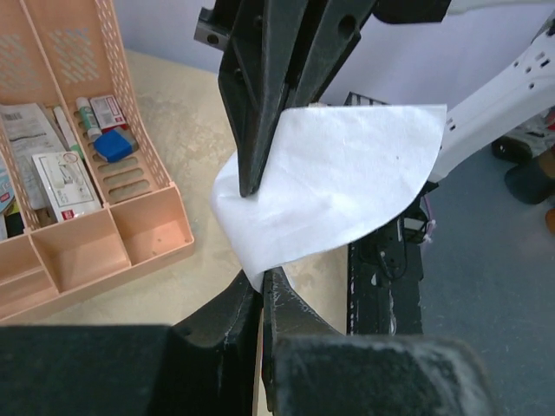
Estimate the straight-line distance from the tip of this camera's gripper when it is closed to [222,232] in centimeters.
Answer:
36.8

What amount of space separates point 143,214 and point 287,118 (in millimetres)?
355

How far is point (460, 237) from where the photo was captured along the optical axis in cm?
61.1

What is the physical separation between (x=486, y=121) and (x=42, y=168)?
542mm

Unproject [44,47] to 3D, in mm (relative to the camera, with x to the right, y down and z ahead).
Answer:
(-322, -222, 452)

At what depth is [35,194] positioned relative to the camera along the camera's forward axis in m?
0.436

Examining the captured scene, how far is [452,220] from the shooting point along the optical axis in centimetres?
62.6

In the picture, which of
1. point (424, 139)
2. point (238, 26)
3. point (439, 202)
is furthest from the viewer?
point (439, 202)

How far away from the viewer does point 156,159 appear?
44.9 centimetres

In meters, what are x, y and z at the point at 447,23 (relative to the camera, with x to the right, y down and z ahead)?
(0.295, -0.334, 0.596)

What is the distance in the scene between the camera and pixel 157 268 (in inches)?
17.64

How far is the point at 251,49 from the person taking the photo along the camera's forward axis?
0.531 ft

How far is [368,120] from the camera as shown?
0.119 m

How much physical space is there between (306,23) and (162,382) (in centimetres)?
14.5

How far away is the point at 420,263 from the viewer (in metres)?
0.555

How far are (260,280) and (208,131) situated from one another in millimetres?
527

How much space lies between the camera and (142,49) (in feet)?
2.252

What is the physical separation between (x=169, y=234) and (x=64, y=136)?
222 millimetres

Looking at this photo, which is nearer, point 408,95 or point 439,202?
point 439,202

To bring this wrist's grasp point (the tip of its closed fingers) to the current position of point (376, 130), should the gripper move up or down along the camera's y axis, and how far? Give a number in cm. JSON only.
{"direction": "up", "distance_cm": 5.3}

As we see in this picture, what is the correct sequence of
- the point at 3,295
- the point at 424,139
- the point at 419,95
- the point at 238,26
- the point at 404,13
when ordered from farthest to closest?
the point at 419,95 → the point at 3,295 → the point at 404,13 → the point at 238,26 → the point at 424,139

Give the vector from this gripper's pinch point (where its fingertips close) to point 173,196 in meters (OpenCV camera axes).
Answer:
(-0.132, -0.044, 0.287)

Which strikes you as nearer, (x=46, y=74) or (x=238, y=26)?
(x=238, y=26)

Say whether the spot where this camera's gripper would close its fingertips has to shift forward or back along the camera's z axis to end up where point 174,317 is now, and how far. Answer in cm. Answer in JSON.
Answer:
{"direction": "forward", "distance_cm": 28.2}

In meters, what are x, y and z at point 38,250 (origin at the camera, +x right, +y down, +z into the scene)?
(-0.262, 0.042, 0.360)

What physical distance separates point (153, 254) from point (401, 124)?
418 mm

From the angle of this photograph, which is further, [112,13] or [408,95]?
[408,95]
